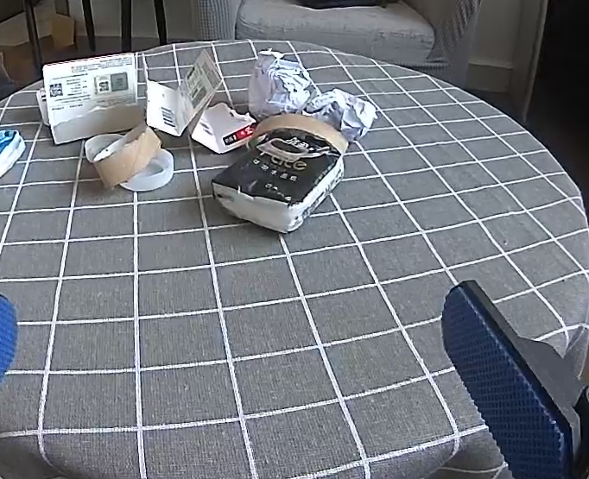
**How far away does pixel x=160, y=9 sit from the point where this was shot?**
It's roughly 1.670 metres from the lens.

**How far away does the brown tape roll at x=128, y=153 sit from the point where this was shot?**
It's roughly 0.311 metres from the lens.

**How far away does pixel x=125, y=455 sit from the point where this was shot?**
It's roughly 0.185 metres from the lens.

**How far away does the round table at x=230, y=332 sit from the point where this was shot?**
It's roughly 0.242 metres from the lens.

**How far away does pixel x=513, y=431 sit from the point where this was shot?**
It's roughly 0.086 metres from the lens.

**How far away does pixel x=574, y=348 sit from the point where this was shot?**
It's roughly 0.259 metres from the lens.

